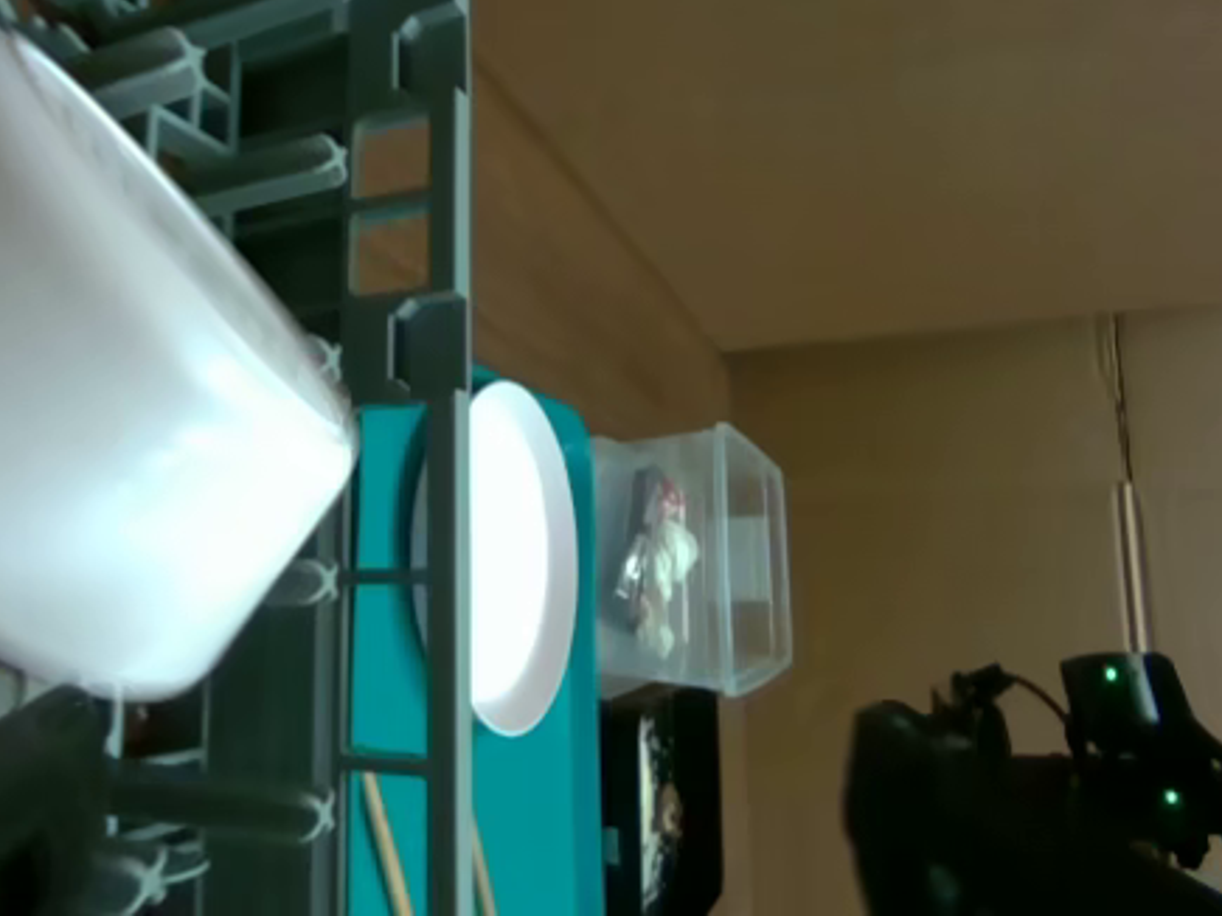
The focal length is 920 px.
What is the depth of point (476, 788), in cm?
46.7
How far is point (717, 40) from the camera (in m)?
0.530
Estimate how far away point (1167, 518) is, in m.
1.084
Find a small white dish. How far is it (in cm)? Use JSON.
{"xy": [523, 518], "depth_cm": 53.8}
